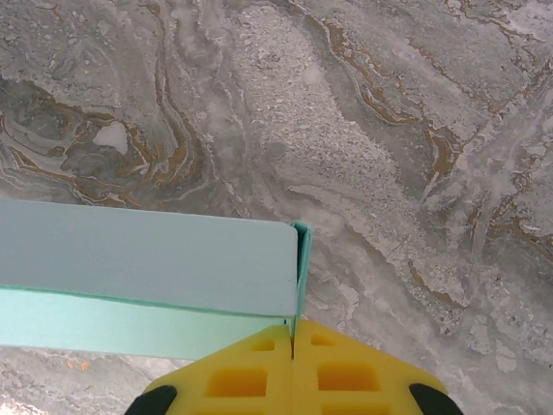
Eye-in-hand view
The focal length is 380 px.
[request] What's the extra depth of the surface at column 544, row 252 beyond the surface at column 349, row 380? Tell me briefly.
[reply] It's 142 mm deeper.
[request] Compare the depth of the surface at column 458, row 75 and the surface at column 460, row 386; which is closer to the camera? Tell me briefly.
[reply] I'd say the surface at column 460, row 386.
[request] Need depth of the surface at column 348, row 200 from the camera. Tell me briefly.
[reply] It's 220 mm away.
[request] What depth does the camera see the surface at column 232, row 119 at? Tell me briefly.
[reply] I'd say 230 mm.
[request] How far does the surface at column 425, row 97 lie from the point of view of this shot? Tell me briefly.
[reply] Around 234 mm.
